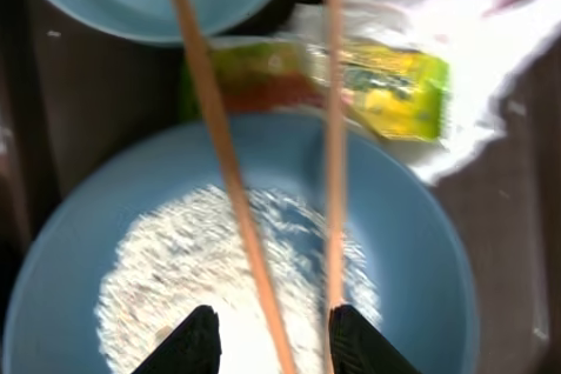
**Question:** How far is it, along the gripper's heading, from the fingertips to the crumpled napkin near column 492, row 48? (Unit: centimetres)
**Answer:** ~12.3 centimetres.

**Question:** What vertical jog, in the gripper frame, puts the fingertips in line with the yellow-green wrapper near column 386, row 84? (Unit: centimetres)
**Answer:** 3.6 centimetres up.

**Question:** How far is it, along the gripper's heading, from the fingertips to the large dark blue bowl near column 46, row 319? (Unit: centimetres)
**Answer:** ~4.9 centimetres.

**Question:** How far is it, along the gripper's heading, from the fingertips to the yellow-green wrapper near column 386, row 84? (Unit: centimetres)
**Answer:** ~12.6 centimetres.

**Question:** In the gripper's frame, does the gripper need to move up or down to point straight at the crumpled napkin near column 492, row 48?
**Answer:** Up.

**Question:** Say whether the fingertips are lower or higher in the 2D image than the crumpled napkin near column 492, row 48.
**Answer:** Lower.

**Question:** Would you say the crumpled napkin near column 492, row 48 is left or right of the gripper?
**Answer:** Right.

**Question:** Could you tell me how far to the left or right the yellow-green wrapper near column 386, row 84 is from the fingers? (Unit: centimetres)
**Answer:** 5.9 centimetres right.

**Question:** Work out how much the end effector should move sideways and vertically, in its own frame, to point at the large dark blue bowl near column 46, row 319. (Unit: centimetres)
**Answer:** 9.4 centimetres left; 4.7 centimetres down.

